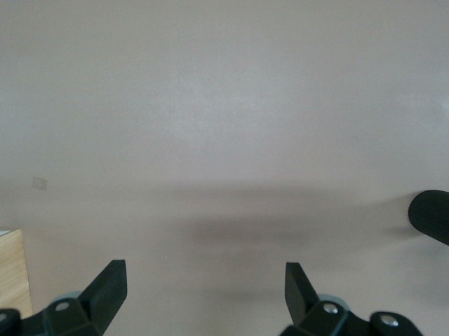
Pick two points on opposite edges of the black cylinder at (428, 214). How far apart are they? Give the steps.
Physical size ≈ 9.1 cm
Edges: (428, 190), (428, 235)
Apparent size = 235 - 190 = 45 px
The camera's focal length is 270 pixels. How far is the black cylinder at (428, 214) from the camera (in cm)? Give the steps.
Distance = focal length · physical size / apparent size = 270 · 9.1 / 45 = 54.6 cm
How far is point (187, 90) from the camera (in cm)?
53.4
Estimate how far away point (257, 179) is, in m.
0.552
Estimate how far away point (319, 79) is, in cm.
53.1
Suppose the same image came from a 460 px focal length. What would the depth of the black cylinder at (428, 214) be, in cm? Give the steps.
Distance = focal length · physical size / apparent size = 460 · 9.1 / 45 = 93.0 cm
